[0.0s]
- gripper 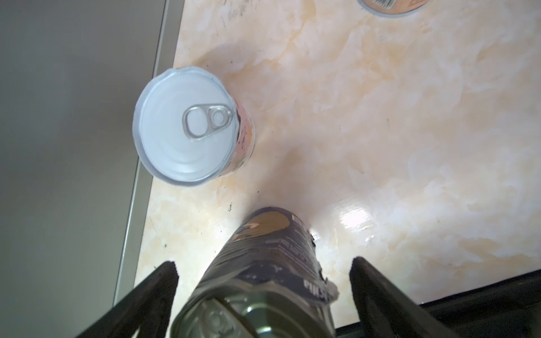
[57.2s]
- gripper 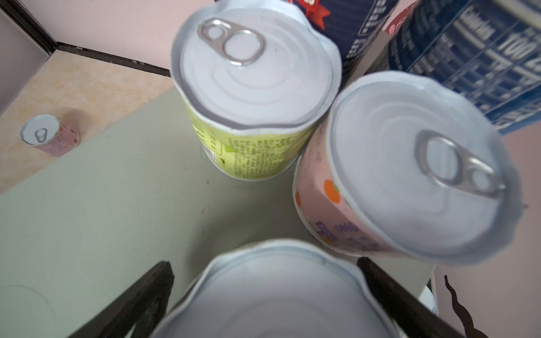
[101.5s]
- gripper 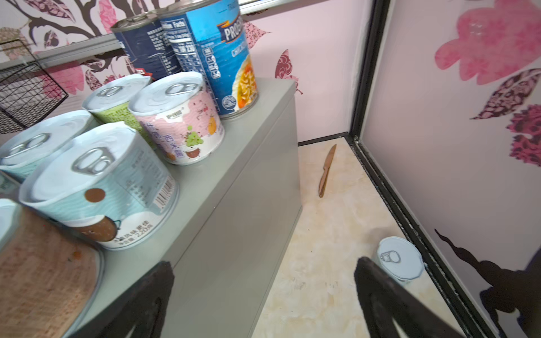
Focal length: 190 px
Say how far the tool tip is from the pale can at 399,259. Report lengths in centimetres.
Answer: around 39 cm
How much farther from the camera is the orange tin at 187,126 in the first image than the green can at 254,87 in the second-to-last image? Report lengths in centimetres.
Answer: 5 cm
